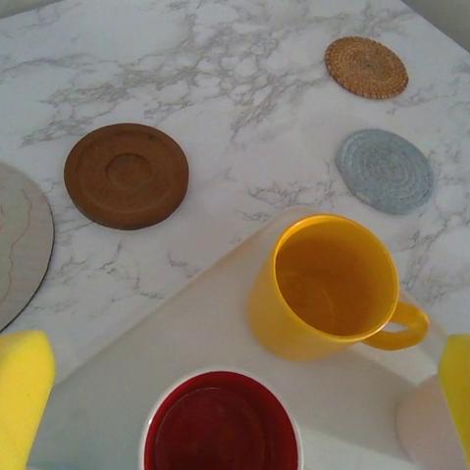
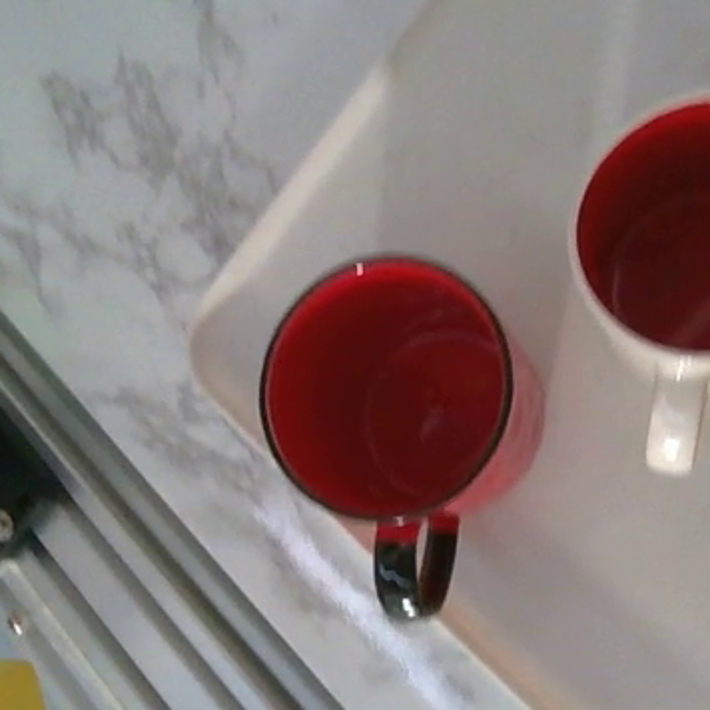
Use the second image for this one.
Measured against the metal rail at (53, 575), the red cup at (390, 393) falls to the right in the image.
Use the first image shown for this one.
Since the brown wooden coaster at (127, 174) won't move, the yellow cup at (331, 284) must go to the left in the image to meet it.
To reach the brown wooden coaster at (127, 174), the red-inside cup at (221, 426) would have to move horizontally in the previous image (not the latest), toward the left.
